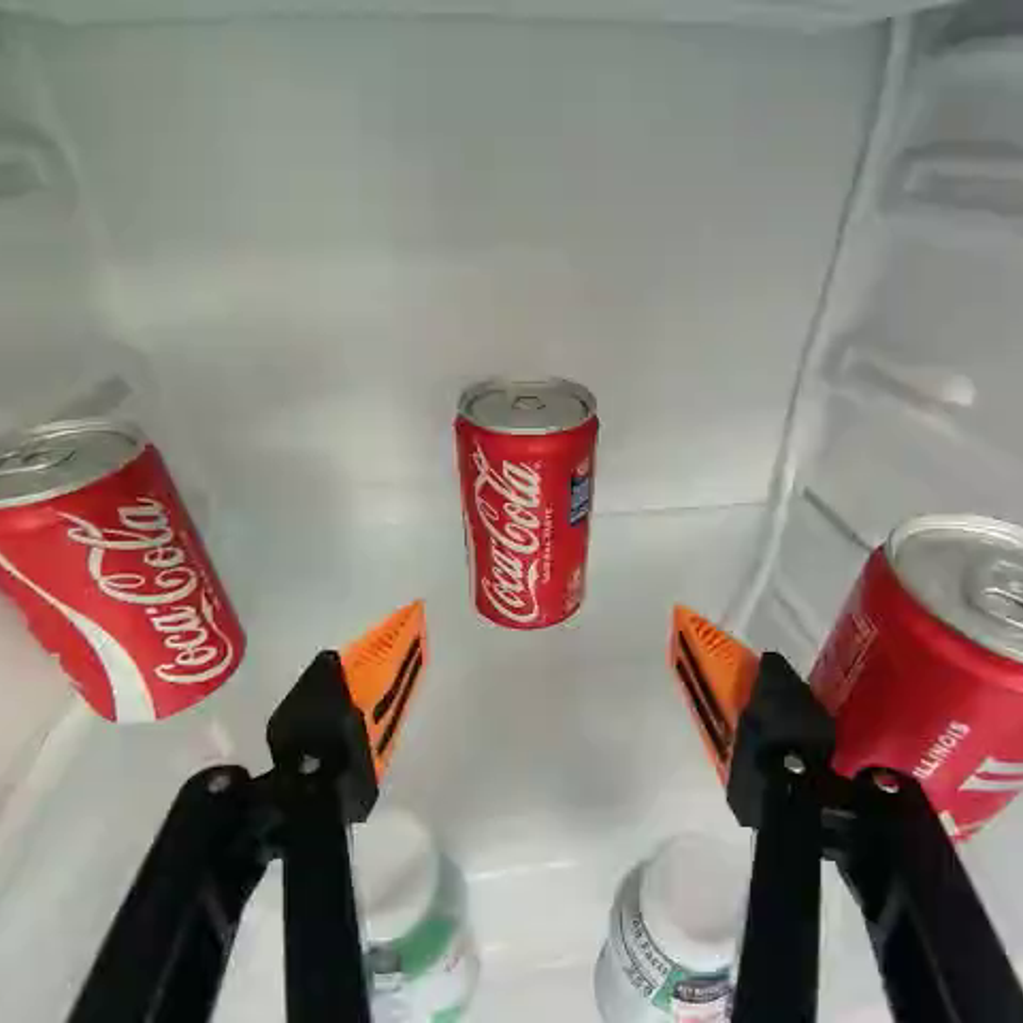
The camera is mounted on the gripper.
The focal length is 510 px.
If I poke the red metal can seen at x=71, y=512 on its right side, will it slide toward the centre of the photo?
Answer:
no
To centre the red drink can seen at x=981, y=648 in a zoomed-in view, which direction should the image itself be dragged, left or right?
Answer:
left
To move the red metal can seen at x=71, y=512 off the picture by the shortest route, should it be slid left or right?
Answer:
left
